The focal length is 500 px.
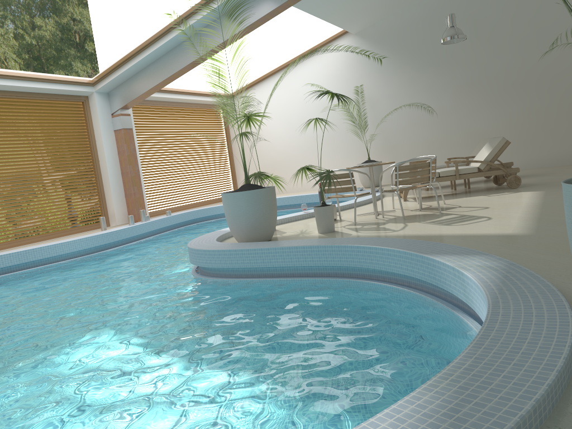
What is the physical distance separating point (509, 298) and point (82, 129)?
35.4ft

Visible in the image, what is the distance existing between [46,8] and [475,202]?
1999 cm

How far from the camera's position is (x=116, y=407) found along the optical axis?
2.61 metres

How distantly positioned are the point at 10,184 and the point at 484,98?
35.5 feet

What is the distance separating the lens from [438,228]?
5.24 metres

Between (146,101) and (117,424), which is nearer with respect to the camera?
(117,424)

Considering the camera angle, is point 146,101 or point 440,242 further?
point 146,101

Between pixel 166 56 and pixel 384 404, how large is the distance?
9662 millimetres

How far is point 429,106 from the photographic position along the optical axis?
12.0 metres

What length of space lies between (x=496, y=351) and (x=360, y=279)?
2683 millimetres

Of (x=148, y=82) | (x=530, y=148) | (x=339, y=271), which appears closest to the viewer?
(x=339, y=271)

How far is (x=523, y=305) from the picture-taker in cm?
234

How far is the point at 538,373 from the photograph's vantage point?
1.66 m

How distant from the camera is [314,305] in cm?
397

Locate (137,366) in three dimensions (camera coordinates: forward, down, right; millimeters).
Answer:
(3159, 967, -946)

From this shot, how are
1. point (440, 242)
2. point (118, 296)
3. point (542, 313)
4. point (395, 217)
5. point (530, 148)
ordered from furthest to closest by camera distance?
point (530, 148)
point (395, 217)
point (118, 296)
point (440, 242)
point (542, 313)

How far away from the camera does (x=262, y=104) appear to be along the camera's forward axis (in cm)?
1519

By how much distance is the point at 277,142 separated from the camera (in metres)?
15.1

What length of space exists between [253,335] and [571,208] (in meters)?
2.16

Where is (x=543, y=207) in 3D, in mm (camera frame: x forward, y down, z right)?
(5730, -81, 2975)

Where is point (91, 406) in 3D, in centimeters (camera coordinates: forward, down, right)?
(265, 103, -104)

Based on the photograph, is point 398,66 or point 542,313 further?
point 398,66

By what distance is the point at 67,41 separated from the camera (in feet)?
69.1
